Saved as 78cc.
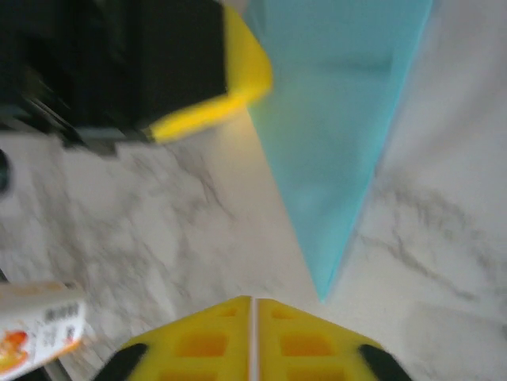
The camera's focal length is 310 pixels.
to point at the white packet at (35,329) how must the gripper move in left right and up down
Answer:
0.164 metres to the left and 0.118 metres down in the gripper's own frame.
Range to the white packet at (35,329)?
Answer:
That's 0.231 metres.
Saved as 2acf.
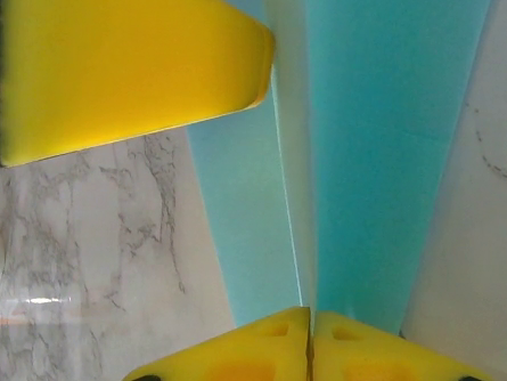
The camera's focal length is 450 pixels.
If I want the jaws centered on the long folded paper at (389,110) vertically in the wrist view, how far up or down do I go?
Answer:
Should be 0.043 metres up.
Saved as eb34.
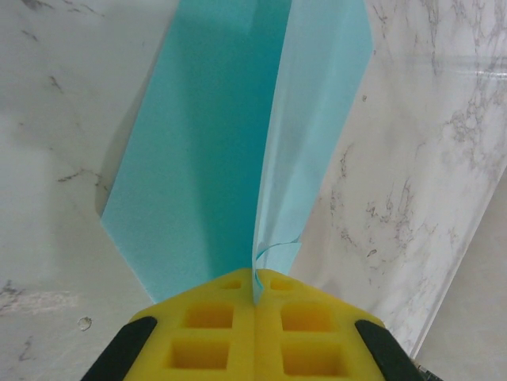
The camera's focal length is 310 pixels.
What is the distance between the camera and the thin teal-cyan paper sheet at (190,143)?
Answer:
That's 0.099 metres.
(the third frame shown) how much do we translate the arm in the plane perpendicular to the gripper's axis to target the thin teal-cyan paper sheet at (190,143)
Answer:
It needs 0.021 metres to the left and 0.037 metres up.
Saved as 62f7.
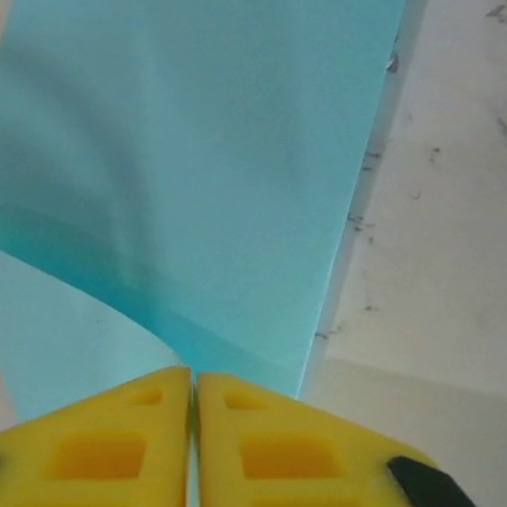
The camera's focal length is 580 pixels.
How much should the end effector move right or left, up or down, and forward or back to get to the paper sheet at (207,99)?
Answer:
0.002 metres to the right, 0.037 metres up and 0.043 metres forward in the gripper frame.
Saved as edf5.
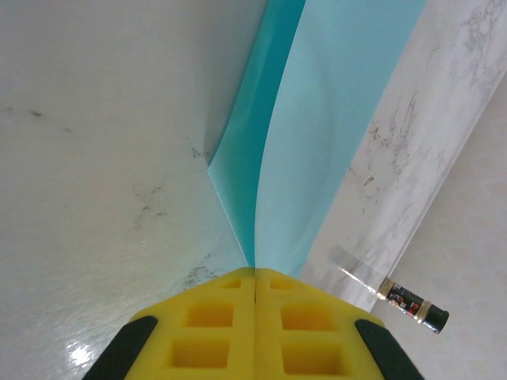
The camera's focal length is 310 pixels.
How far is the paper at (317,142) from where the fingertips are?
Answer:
About 0.065 metres.
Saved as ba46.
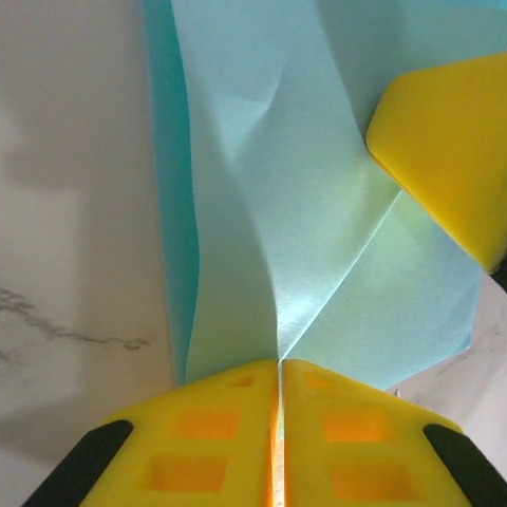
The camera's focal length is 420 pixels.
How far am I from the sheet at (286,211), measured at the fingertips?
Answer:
approx 0.040 metres
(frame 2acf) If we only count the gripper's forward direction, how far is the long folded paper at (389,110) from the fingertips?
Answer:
That'd be 0.017 metres.
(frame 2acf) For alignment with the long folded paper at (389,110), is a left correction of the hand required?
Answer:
Nope
